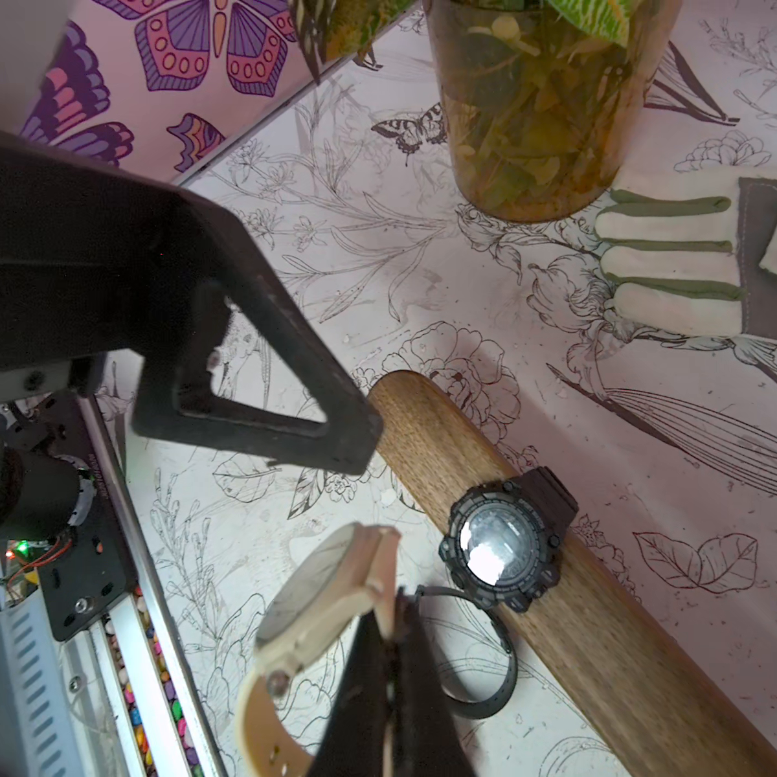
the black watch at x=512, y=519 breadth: 70 mm
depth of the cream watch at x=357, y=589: 80 mm
